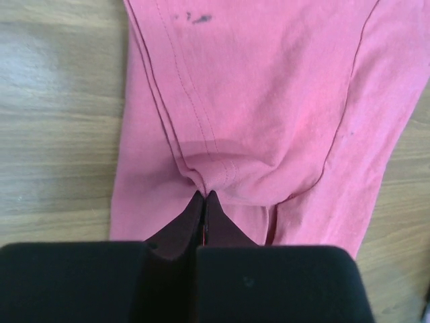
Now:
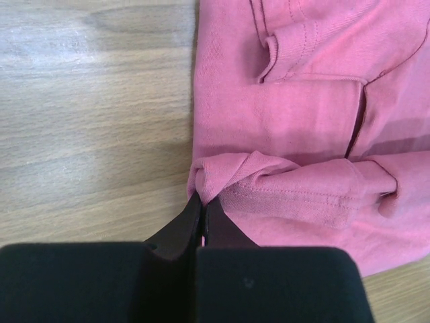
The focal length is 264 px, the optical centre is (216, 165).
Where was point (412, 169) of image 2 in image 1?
hidden
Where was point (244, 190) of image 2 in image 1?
out of view
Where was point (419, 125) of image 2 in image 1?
hidden
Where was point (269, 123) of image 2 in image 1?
hidden
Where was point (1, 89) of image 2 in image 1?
out of view
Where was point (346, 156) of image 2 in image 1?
hidden
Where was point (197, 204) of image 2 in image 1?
on the gripper
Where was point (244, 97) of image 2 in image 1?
hidden
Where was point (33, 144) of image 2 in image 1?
out of view
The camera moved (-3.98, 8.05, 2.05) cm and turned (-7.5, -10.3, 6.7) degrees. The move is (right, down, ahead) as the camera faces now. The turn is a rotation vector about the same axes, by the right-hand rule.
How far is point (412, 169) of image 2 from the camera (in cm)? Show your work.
Same point in image 1: hidden, so can't triangulate
Estimated depth: about 19.6 cm
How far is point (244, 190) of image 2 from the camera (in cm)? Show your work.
Same point in image 1: out of view, so can't triangulate
Estimated depth: about 16.2 cm
